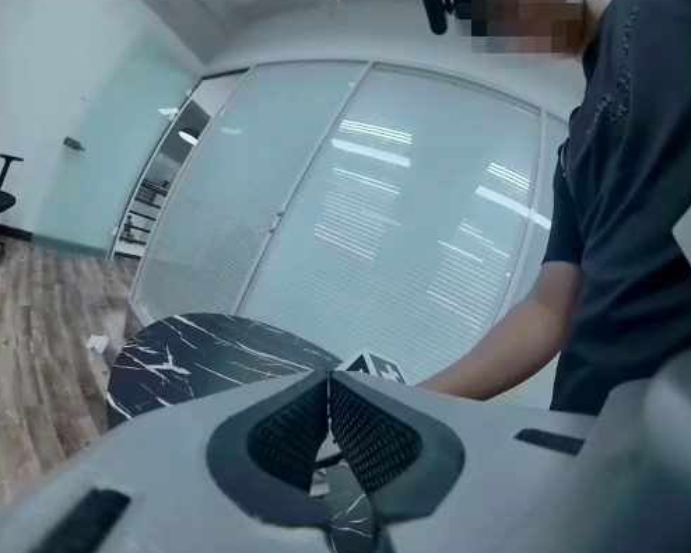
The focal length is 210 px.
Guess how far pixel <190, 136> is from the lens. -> 192.4 cm
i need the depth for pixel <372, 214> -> 92.9 cm
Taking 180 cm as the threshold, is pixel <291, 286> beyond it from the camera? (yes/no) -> no
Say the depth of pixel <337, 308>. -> 91.6 cm
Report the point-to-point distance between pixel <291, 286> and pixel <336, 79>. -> 135.4 cm
